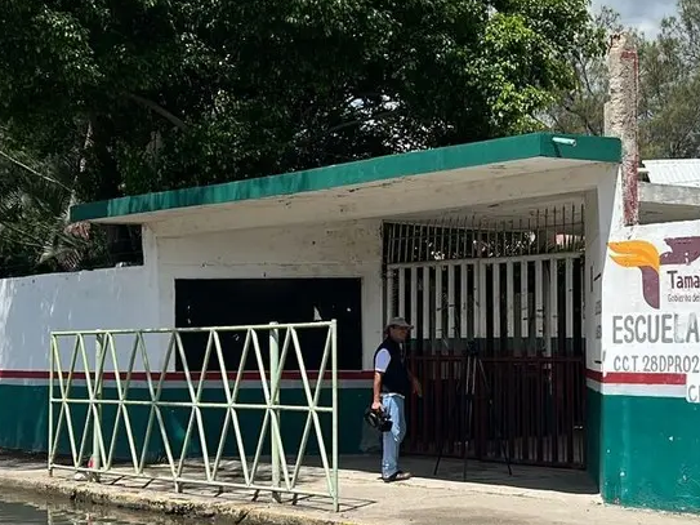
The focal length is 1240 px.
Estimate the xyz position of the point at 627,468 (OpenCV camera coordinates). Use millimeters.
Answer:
(2444, 1818, 10735)

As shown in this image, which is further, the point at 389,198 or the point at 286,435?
the point at 286,435

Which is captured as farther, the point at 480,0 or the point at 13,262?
the point at 13,262

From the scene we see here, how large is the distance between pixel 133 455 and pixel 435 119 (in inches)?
254

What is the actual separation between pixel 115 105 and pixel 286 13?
2.67 meters

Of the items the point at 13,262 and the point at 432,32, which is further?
the point at 13,262

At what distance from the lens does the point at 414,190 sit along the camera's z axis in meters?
12.8

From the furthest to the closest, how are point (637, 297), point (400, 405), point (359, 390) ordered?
point (359, 390)
point (400, 405)
point (637, 297)

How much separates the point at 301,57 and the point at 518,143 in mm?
6262

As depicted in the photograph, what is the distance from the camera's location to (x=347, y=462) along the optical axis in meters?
15.2

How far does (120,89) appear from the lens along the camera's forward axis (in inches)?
597

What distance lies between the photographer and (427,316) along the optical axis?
15.4 metres

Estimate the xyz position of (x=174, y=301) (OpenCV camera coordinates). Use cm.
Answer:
(-219, 49, 1564)

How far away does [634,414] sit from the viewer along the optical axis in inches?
422

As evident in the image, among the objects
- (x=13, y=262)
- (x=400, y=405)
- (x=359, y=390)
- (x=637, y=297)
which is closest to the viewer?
(x=637, y=297)

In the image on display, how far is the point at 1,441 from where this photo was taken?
717 inches

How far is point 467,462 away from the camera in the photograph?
14643mm

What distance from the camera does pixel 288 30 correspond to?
15.9 meters

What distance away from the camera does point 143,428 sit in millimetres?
16137

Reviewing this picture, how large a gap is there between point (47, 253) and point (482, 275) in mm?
9577

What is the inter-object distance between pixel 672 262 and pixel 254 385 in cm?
626

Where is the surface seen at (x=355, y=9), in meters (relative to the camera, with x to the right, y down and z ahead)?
(0.07, -3.16, 15.65)

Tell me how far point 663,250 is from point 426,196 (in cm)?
314
